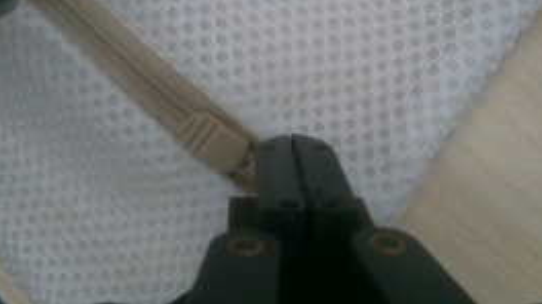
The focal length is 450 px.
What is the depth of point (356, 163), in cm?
10.9
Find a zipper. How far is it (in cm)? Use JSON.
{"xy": [222, 144], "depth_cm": 11.1}
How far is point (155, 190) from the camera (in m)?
0.116
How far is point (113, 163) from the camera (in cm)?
11.8
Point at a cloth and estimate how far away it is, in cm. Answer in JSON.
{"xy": [335, 9], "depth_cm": 11.4}
